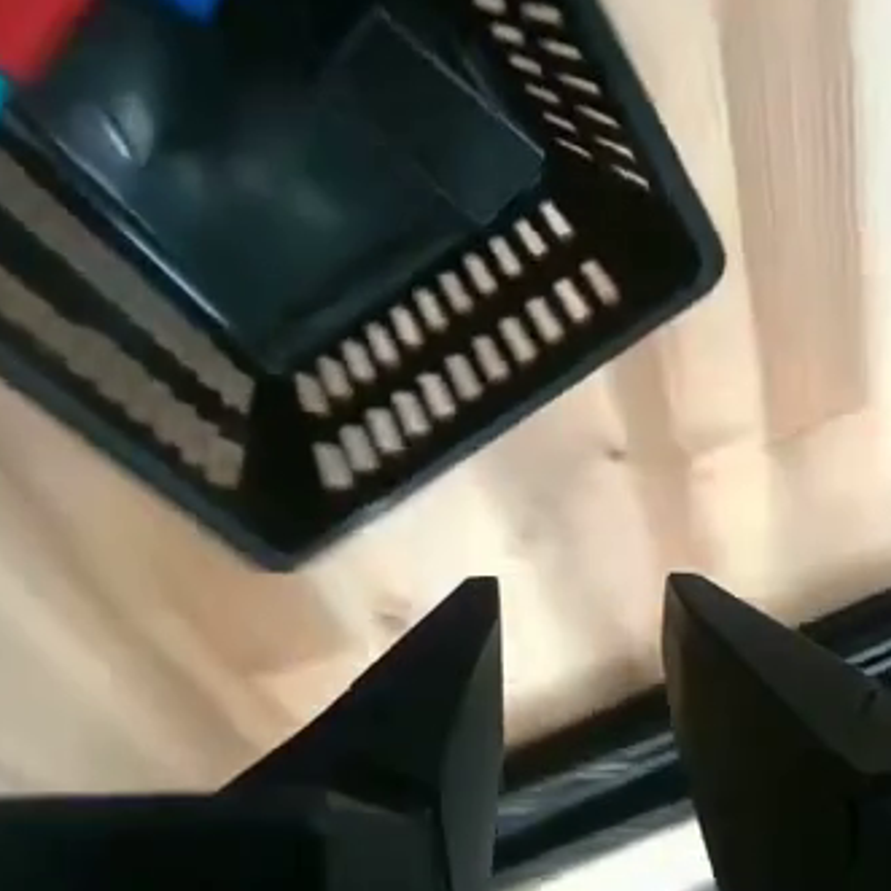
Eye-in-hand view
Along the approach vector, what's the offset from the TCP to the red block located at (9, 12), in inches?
1.2 in
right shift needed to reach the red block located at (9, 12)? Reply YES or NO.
NO
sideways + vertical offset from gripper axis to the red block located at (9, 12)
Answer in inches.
left: 3.0 in / up: 2.8 in
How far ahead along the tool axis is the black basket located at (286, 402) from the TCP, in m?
0.101 m
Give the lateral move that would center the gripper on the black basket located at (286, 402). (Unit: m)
left: 0.065 m
